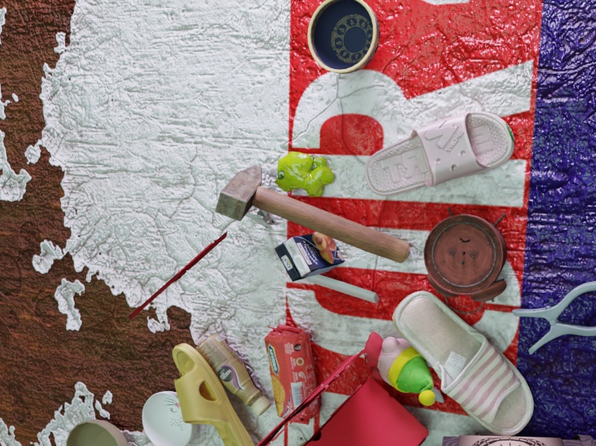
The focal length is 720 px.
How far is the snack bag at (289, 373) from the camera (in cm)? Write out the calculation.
Edges: (285, 325), (301, 423)
Real span across the line of sight ≈ 17.0 cm
Span in the image = √((301 - 285)² + (423 - 325)²) = 99 px
Depth = focal length × real span / span in the image = 720 × 17.0 / 99 = 123.6 cm
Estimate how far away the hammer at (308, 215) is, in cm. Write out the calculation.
Edges: (219, 195), (410, 246)
Real span across the line of sight ≈ 31.1 cm
Span in the image = √((410 - 219)² + (246 - 195)²) = 198 px
Depth = focal length × real span / span in the image = 720 × 31.1 / 198 = 113.1 cm
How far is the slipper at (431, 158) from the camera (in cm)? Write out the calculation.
Edges: (366, 172), (511, 131)
Real span across the line of sight ≈ 22.5 cm
Span in the image = √((511 - 366)² + (172 - 131)²) = 151 px
Depth = focal length × real span / span in the image = 720 × 22.5 / 151 = 107.3 cm
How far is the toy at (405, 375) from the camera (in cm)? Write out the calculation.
Edges: (380, 343), (443, 400)
Real span across the line of sight ≈ 13.4 cm
Span in the image = √((443 - 380)² + (400 - 343)²) = 85 px
Depth = focal length × real span / span in the image = 720 × 13.4 / 85 = 113.5 cm
